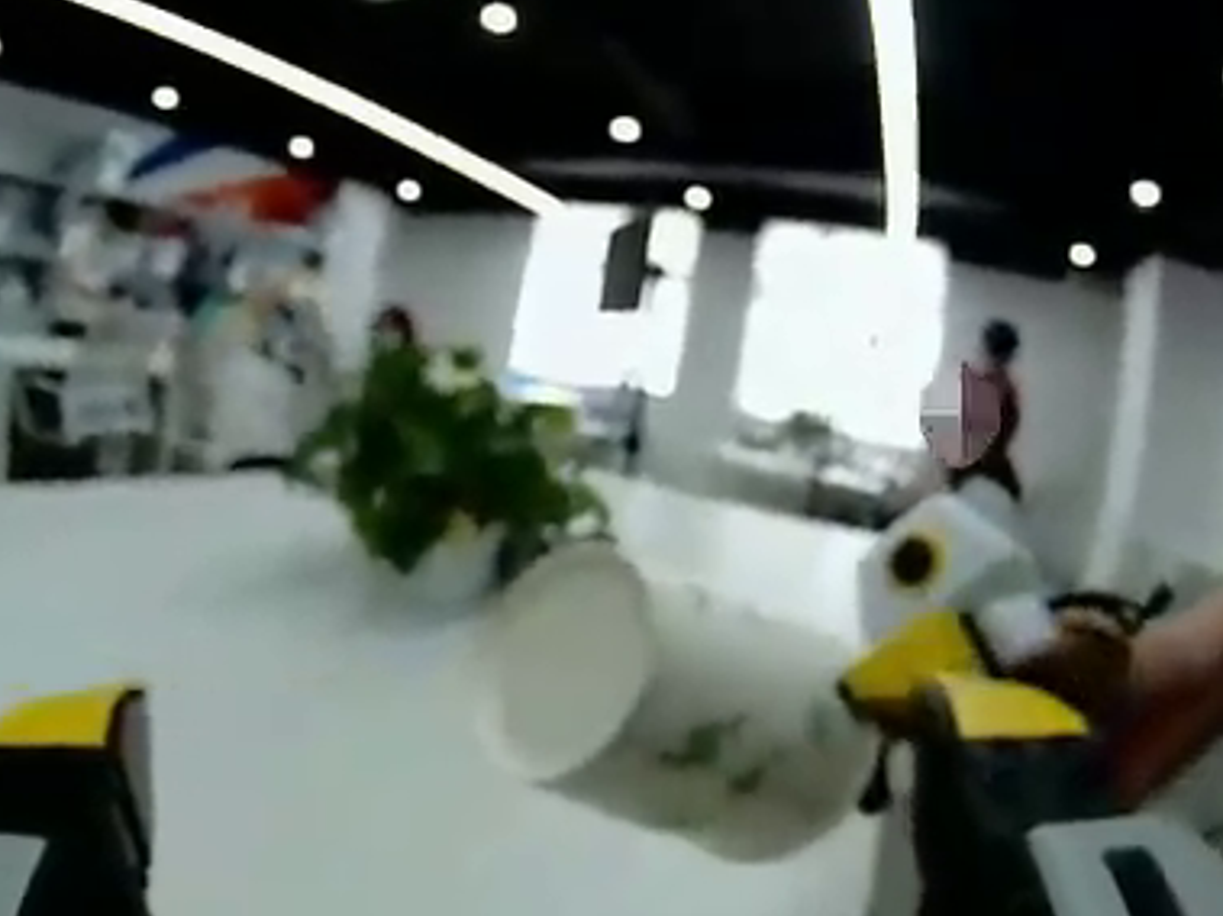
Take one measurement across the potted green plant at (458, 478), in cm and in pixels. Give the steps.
Physical size ≈ 24.7 cm
Edge pixels: (398, 570), (511, 397)
Apparent size = sqrt((511 - 398)^2 + (570 - 397)^2) = 207 px
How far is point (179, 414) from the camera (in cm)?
280.1
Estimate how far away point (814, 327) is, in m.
4.999
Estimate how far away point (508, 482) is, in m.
0.785
